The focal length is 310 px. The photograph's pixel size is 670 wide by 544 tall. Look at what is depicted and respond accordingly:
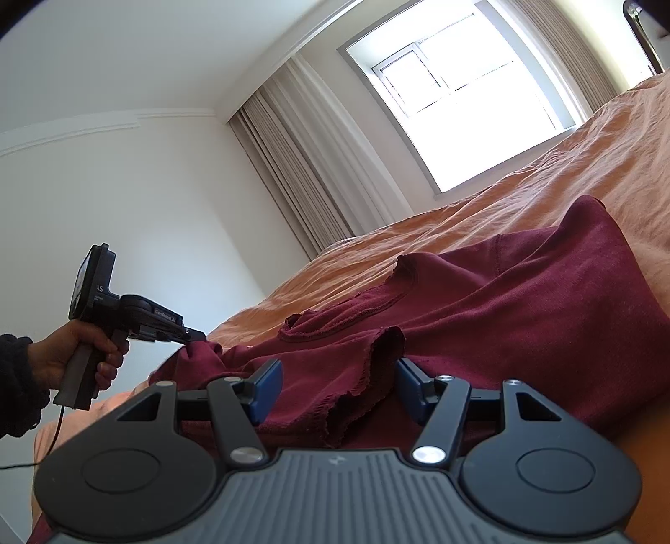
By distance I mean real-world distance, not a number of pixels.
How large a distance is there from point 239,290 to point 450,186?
6.163 feet

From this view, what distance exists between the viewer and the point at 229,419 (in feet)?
0.23

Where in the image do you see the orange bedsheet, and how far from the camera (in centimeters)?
(586, 175), 25.1 centimeters

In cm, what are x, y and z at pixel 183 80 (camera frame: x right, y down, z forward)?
(-132.0, -177.1, 196.0)

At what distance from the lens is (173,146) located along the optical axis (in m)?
2.14

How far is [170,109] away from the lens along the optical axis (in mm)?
2185

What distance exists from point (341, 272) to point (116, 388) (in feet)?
5.04

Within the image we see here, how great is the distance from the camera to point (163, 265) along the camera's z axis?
1809 millimetres

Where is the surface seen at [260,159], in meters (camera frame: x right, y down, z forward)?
(-0.773, -1.286, 2.829)

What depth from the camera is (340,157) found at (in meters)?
2.53

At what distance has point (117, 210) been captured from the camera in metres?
1.62

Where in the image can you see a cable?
(58, 425)

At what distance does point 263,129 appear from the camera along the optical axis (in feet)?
8.84

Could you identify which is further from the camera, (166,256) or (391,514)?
(166,256)

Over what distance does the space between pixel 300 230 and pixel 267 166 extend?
0.72 m

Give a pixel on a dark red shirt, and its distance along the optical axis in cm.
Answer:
[523, 301], 13.1 cm

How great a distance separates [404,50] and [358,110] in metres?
0.96

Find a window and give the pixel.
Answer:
(472, 92)

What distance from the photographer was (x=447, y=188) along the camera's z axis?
2.39m

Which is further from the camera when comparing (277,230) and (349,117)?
(277,230)

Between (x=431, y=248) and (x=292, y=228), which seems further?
(x=292, y=228)
